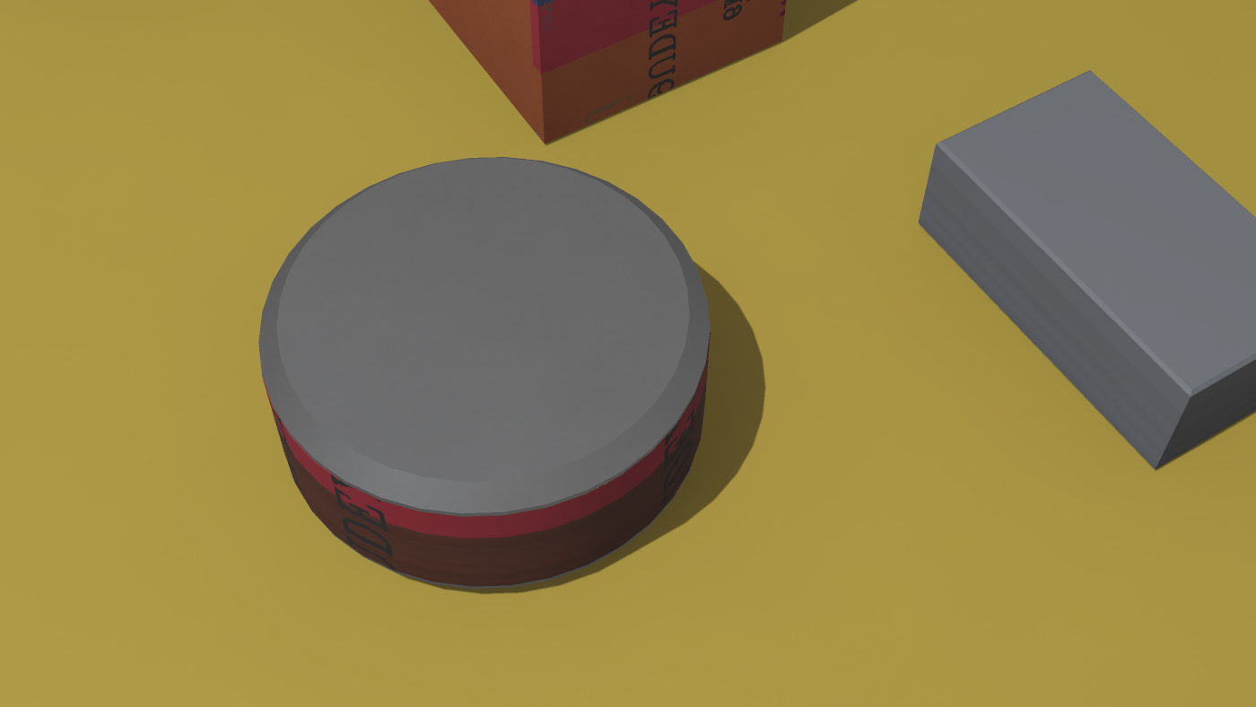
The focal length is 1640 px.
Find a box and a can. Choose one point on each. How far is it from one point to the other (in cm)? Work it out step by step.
Box: pixel (1107, 259), depth ≈ 32.6 cm
Can: pixel (487, 370), depth ≈ 29.9 cm
Difference across the image ≈ 12.3 cm
Depth difference = 32.6 − 29.9 = 2.7 cm
Total distance = √(difference across the image² + depth difference²) = √(12.3² + 2.7²) = 12.6 cm
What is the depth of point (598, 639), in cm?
30.5
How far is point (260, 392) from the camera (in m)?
0.34
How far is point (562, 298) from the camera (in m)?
0.31
